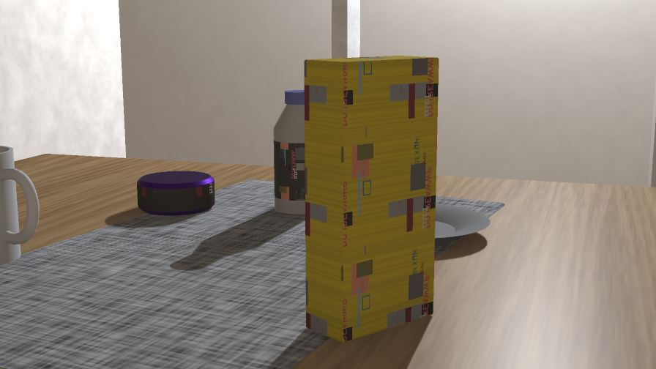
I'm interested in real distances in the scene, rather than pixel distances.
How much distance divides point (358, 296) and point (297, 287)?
0.406 feet

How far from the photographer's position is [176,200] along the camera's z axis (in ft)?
3.018

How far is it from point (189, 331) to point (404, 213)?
0.167 meters

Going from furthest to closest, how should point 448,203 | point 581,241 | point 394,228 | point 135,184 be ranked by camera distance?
1. point 135,184
2. point 448,203
3. point 581,241
4. point 394,228

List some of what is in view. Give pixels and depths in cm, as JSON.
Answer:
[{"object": "mug", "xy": [9, 208], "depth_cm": 74.8}, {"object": "box", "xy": [370, 192], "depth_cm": 56.0}, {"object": "can", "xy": [176, 192], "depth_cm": 91.8}]

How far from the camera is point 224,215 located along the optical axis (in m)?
0.927

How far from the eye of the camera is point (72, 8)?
2339 millimetres

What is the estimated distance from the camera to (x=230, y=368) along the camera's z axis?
0.526m

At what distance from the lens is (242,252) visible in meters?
0.781

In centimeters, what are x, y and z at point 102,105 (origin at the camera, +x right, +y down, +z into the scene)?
(-65.7, -22.9, 250.5)

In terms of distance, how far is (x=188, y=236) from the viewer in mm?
841

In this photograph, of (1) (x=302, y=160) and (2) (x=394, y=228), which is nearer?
(2) (x=394, y=228)

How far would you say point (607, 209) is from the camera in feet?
3.134

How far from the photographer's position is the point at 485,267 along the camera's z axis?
28.97 inches

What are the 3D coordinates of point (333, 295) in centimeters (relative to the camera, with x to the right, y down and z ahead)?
(0.4, 7.3, 56.6)

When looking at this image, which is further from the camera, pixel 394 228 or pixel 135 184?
pixel 135 184

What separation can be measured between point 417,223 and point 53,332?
10.24 inches

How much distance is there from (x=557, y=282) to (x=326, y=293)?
224 millimetres
